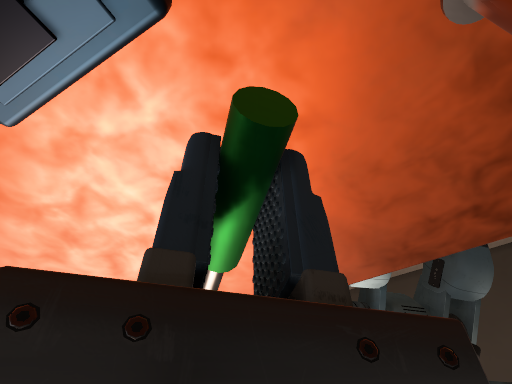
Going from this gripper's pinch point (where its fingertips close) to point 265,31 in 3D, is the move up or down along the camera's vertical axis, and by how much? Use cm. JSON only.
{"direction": "up", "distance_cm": 15.0}

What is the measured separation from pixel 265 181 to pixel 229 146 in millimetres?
17

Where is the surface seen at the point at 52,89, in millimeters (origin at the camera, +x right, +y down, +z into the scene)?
(-191, -96, 320)

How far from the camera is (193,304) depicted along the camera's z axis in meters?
0.064

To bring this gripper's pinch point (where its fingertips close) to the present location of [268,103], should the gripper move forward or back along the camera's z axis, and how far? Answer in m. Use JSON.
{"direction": "back", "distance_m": 0.031}

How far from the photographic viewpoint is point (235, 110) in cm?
9.5

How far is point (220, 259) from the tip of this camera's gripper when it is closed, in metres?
0.035

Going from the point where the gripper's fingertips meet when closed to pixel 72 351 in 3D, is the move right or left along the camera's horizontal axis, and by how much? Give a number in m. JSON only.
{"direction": "left", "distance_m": 0.022}

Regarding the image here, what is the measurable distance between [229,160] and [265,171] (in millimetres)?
12

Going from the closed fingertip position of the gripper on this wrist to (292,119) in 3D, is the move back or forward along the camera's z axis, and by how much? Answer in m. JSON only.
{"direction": "back", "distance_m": 0.033}

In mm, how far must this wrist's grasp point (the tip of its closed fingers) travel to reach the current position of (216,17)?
249

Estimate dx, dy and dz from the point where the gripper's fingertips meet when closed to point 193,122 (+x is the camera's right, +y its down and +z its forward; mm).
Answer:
(-66, -77, 268)

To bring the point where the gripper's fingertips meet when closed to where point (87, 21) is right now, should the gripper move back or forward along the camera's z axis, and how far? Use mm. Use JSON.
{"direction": "forward", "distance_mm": 145}

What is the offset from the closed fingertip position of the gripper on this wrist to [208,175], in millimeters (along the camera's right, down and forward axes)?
(-7, 0, -31)

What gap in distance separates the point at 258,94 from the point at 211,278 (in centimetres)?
9.5

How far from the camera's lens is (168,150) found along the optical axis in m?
0.426

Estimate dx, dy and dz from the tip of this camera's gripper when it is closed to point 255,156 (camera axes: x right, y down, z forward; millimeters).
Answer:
(6, -6, -31)

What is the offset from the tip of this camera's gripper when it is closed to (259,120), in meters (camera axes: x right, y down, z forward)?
(0.007, -0.015, -0.038)

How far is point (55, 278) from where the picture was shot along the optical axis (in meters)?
0.061

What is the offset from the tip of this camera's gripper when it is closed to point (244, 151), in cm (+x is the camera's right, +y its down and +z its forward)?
(0.3, -0.7, -3.1)
